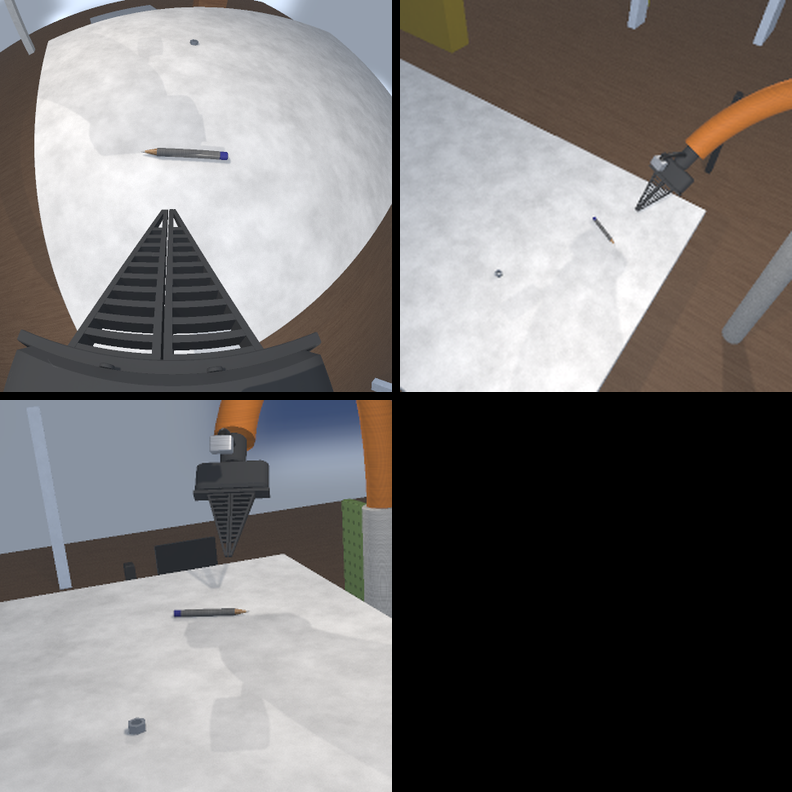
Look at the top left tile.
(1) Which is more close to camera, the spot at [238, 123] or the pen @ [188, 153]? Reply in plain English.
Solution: Comparing the spot at [238, 123] with the pen @ [188, 153], the nearer to the camera is the pen @ [188, 153].
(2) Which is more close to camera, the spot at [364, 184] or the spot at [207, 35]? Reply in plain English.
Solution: Comparing the spot at [364, 184] with the spot at [207, 35], the nearer to the camera is the spot at [364, 184].
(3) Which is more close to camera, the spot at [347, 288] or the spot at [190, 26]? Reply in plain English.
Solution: Comparing the spot at [347, 288] with the spot at [190, 26], the nearer to the camera is the spot at [190, 26].
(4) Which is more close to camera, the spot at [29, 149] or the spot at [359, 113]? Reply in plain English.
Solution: Comparing the spot at [29, 149] with the spot at [359, 113], the nearer to the camera is the spot at [359, 113].
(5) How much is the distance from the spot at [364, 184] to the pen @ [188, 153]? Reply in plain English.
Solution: Between the spot at [364, 184] and the pen @ [188, 153], the distance is 34.8 cm.
